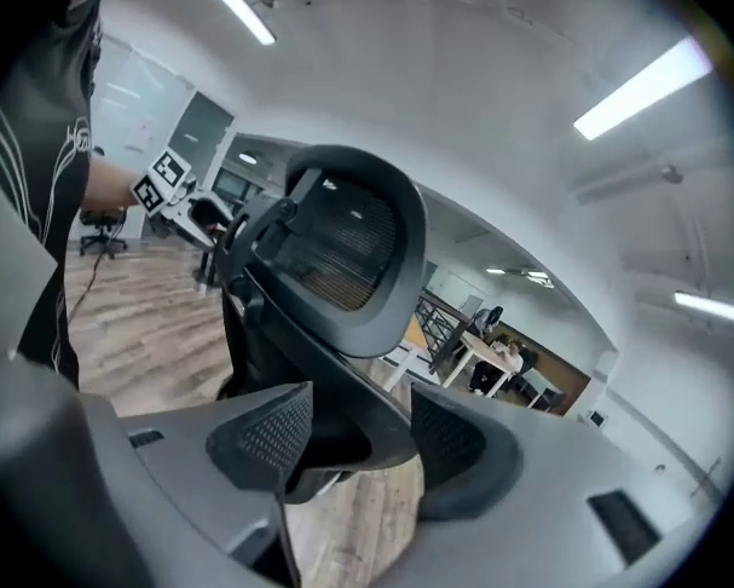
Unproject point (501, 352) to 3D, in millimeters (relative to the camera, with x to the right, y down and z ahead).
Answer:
(2182, 946, 2529)

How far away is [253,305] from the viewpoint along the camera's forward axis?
0.174 meters

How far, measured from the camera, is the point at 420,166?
76.51 inches

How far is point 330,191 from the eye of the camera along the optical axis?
19.1cm

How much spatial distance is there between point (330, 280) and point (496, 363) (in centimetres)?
274.1

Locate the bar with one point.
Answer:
(336, 430)

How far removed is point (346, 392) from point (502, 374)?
2.936 m

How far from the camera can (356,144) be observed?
199.0 cm

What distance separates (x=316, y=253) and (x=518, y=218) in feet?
9.032

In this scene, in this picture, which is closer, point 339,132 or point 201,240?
point 201,240

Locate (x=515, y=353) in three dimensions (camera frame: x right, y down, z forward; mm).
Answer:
(2364, 942, 2381)

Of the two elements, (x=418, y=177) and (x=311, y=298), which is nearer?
(x=311, y=298)

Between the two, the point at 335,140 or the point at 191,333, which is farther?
the point at 335,140

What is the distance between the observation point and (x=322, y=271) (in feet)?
0.627

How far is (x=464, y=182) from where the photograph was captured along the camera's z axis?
1.908 metres

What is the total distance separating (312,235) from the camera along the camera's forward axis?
0.646ft

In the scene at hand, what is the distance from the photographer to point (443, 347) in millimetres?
2279

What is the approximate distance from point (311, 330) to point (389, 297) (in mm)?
83
